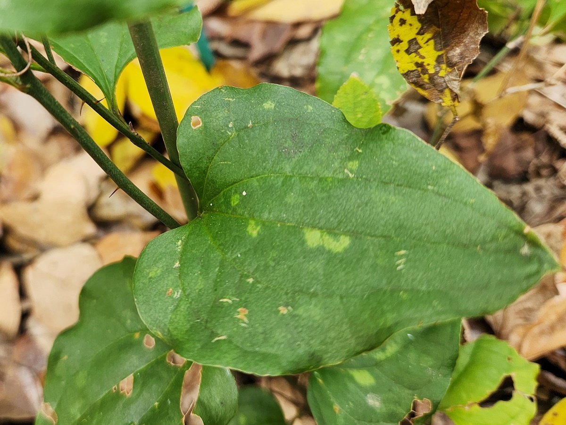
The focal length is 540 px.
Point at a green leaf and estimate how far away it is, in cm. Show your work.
Pixel: (320, 237)
Edges: (153, 240), (550, 254)
Size in pixels = √((550 − 153)² + (254 − 240)²) = 397 px
Physical size ≈ 8.1 cm
Depth = focal length × physical size / size in pixels = 540 × 8.1 / 397 = 11.0 cm
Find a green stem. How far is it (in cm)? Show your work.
Pixel: (161, 102)
Edges: (138, 22), (193, 217)
Size in pixels = √((193 − 138)² + (217 − 22)²) = 203 px
Physical size ≈ 4.4 cm
Depth = focal length × physical size / size in pixels = 540 × 4.4 / 203 = 11.7 cm
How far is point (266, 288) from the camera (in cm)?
10.9
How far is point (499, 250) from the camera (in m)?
0.110
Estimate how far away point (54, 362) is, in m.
0.148
